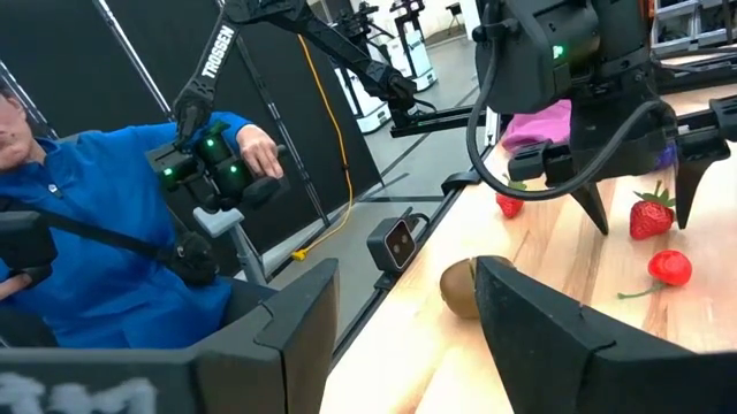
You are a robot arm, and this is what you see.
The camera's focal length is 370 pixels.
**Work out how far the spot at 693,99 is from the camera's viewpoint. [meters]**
0.510 m

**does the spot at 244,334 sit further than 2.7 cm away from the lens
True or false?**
true

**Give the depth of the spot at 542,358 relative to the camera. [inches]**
2.8 in

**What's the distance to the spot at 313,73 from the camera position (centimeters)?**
245.7 cm

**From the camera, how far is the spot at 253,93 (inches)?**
89.9 in

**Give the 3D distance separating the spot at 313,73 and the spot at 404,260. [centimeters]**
229.3 cm

